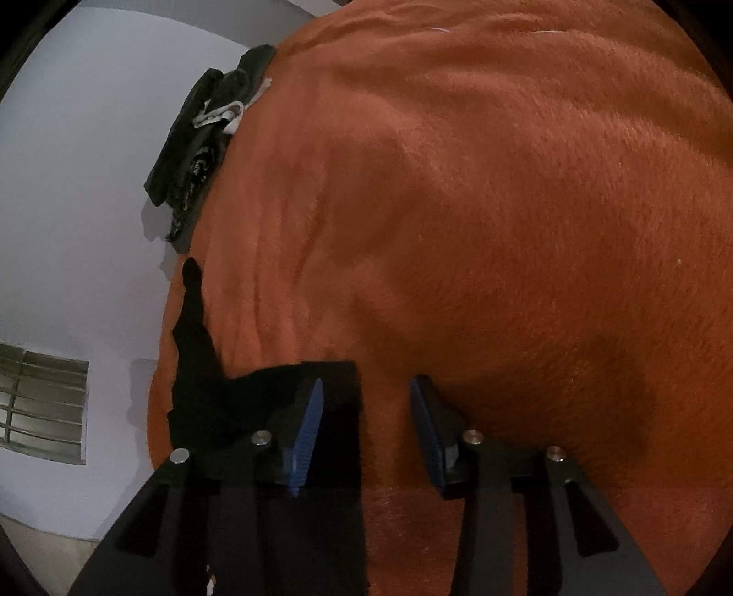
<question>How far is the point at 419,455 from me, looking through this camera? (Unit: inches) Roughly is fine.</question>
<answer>4 inches</answer>
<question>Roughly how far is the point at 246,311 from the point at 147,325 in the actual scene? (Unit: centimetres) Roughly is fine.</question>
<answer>111 centimetres</answer>
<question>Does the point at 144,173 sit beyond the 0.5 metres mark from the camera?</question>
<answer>yep</answer>
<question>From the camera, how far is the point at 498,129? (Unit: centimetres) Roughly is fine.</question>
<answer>8 centimetres</answer>
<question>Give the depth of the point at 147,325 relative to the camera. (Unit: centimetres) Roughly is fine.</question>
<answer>97 centimetres</answer>
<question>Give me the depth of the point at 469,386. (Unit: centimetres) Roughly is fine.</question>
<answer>9 centimetres</answer>
